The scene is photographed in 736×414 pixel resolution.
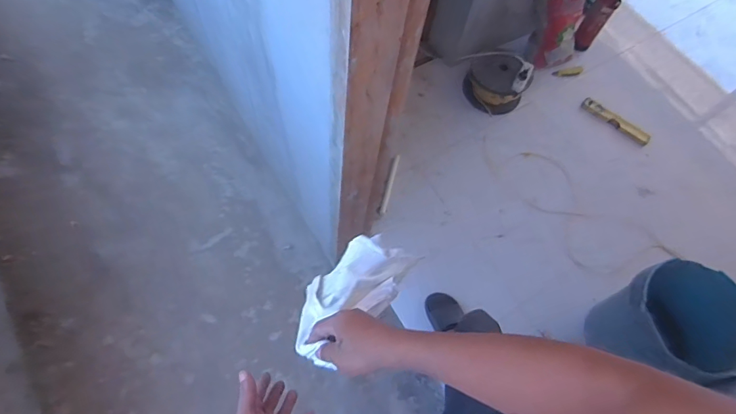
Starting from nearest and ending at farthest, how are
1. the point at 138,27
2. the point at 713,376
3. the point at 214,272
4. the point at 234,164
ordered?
the point at 713,376 → the point at 214,272 → the point at 234,164 → the point at 138,27

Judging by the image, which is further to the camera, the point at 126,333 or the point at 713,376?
the point at 126,333

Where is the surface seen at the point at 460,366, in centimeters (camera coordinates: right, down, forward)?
(10.0, 17.1, 47.0)

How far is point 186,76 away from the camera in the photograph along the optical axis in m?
1.915

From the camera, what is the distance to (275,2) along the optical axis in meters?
0.731

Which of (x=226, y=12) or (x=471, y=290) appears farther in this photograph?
(x=471, y=290)

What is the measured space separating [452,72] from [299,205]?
98.3 centimetres

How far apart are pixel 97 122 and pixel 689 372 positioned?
87.44 inches

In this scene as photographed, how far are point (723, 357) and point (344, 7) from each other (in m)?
1.241

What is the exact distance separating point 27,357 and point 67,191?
0.582 meters

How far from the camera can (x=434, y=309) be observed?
1.446 meters

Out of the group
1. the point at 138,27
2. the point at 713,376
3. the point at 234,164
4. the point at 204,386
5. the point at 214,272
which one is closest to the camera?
the point at 713,376

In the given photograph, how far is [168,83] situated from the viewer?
1919 mm

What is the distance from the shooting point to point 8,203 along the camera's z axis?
5.382 feet

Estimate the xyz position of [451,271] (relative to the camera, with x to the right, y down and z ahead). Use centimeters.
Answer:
(32.2, 24.4, 165.0)

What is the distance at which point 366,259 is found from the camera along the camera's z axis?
29.20 inches

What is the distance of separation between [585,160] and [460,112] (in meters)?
0.646

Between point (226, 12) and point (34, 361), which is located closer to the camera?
point (226, 12)

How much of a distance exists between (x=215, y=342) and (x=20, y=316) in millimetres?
640

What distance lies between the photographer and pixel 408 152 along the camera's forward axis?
1.648 m

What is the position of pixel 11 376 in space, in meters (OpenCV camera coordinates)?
(-1.042, 0.495, 1.352)

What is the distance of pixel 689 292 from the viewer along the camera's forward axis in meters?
1.118

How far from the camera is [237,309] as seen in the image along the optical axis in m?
1.543
